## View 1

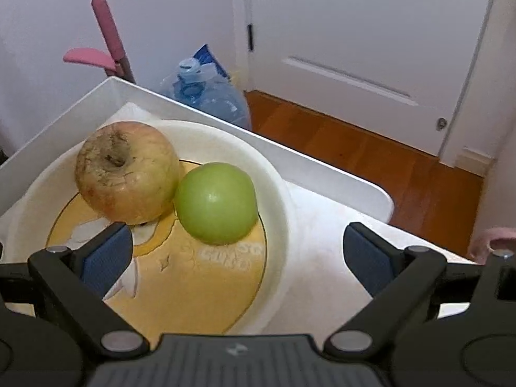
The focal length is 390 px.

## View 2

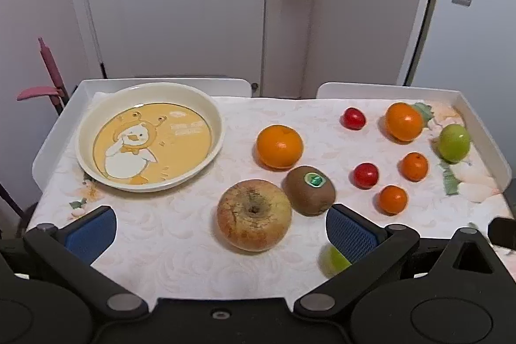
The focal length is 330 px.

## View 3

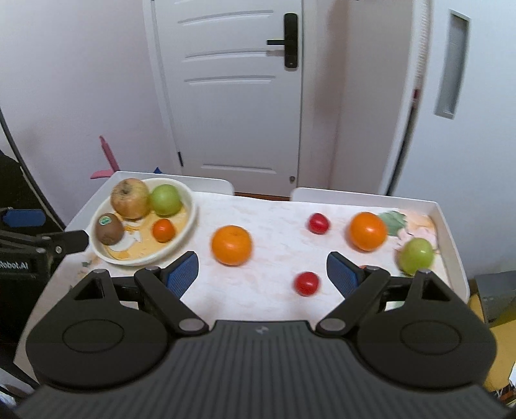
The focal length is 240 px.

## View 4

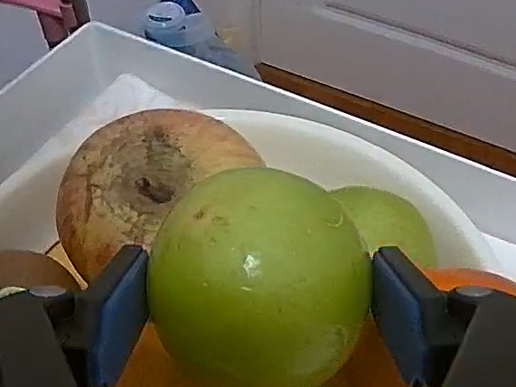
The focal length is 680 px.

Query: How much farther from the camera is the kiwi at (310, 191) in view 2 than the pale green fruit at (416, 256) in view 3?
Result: 6.3 cm
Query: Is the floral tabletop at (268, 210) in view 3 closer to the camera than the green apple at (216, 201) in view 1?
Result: no
